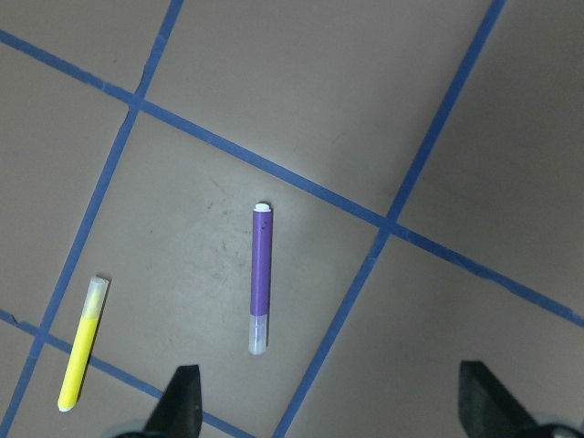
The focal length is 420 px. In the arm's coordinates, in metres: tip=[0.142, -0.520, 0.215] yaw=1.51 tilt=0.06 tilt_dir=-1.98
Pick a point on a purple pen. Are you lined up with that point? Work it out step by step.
Purple pen: pixel (262, 212)
Spot straight below the gripper: (323, 262)
Error right in the picture ≈ -0.051 m
Error up in the picture ≈ 0.047 m
Picture right, in the arm's axes = (cos(yaw), sin(yaw)) = (cos(1.51), sin(1.51)) = (0.061, 0.998)
Picture up, in the arm's axes = (-sin(yaw), cos(yaw)) = (-0.998, 0.061)
Move = error right × picture right + error up × picture up = -0.051 × (0.061, 0.998) + 0.047 × (-0.998, 0.061) = (-0.050, -0.048) m
New position = tip + move = (0.142, -0.520) + (-0.050, -0.048) = (0.092, -0.568) m
Distance to move = √((-0.050)² + (-0.048)²) = 0.069 m
Lined up (within 0.02 m)? 0.069 ≥ 0.02, so no
